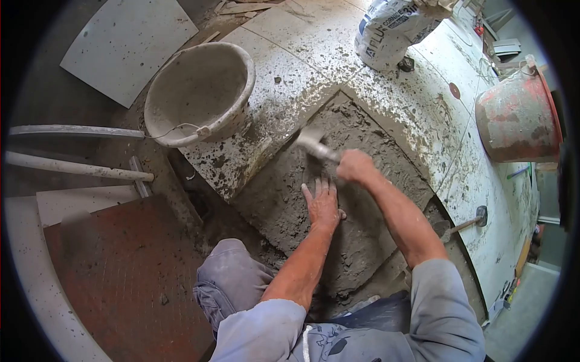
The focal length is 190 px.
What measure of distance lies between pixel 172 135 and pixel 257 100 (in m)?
0.273

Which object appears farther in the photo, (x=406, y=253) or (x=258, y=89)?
(x=258, y=89)

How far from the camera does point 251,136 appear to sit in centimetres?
52.6

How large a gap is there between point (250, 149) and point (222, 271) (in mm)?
365

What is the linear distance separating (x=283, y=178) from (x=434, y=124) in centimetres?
60.9

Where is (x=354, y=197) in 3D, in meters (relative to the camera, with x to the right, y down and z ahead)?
(0.193, 0.036, 0.531)

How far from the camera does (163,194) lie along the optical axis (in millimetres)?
574

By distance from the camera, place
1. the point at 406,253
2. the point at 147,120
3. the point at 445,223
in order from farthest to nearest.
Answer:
1. the point at 445,223
2. the point at 147,120
3. the point at 406,253

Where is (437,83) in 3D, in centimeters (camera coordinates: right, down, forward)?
(64.7, -44.7, 52.7)

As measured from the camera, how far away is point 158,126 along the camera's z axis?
35.5cm

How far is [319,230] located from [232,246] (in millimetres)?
207

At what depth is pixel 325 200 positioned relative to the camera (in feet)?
1.537

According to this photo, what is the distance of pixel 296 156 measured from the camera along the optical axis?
53.5 centimetres

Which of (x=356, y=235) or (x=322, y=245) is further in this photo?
(x=356, y=235)

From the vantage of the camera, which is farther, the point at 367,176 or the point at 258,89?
the point at 258,89

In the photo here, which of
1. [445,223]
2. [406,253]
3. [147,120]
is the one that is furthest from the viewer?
[445,223]

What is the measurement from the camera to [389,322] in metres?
0.306

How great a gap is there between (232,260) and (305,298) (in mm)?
139

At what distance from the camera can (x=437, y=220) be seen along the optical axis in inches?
22.45

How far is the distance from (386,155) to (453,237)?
21.56 inches

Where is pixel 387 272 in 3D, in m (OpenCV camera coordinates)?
(0.368, 0.332, 0.577)

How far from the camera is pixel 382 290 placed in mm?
573

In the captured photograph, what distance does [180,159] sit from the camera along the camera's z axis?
58.2cm
